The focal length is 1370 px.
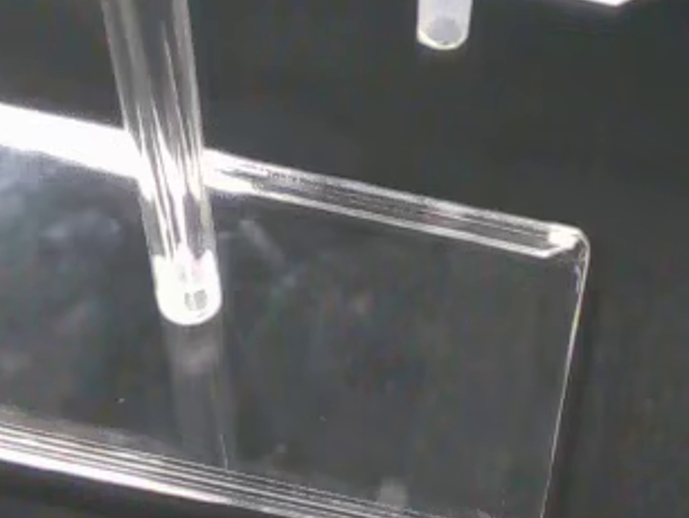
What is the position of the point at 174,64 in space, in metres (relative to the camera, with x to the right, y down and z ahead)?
(-0.034, -0.039, 0.277)

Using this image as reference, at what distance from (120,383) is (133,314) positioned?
0.066 ft

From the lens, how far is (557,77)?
1.350 feet

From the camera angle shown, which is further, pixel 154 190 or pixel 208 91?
pixel 208 91

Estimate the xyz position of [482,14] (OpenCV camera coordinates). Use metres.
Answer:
(0.043, -0.076, 0.425)

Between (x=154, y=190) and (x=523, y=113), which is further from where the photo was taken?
(x=523, y=113)

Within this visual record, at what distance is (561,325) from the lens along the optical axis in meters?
0.363

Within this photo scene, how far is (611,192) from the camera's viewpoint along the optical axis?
38.8 centimetres

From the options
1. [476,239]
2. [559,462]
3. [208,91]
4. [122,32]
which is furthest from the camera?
[208,91]

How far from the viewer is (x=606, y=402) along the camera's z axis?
1.153 feet

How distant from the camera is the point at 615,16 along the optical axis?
426 millimetres

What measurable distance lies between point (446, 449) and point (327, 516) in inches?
1.34

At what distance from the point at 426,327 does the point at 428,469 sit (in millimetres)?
40

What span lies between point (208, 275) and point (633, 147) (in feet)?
0.439

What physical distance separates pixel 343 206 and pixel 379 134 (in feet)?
0.093

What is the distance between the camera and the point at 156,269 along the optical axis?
0.338 meters

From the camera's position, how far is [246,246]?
37.4 cm

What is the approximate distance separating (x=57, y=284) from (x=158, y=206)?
6.1 centimetres

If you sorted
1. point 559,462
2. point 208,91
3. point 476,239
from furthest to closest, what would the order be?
point 208,91 > point 476,239 > point 559,462

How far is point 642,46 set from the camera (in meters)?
0.419

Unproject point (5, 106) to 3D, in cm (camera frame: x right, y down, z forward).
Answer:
(-9.4, -4.3, 39.8)

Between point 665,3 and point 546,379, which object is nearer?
point 546,379

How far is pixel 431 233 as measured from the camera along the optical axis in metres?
0.378
